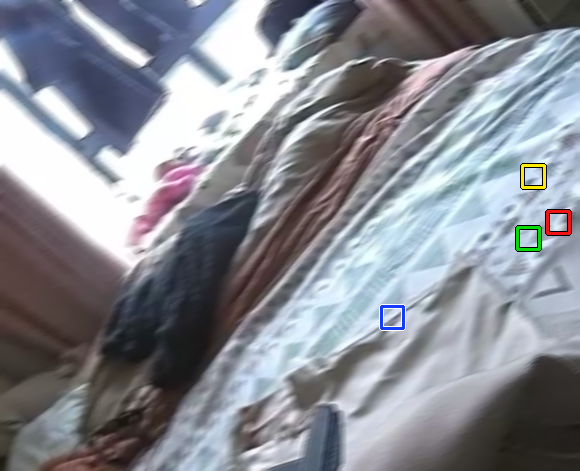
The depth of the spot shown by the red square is forty-eight centimetres.
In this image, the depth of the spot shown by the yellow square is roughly fifty-eight centimetres.
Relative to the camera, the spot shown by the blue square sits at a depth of sixty-two centimetres.
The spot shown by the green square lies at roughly fifty-two centimetres from the camera.
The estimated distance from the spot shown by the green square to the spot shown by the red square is four centimetres.
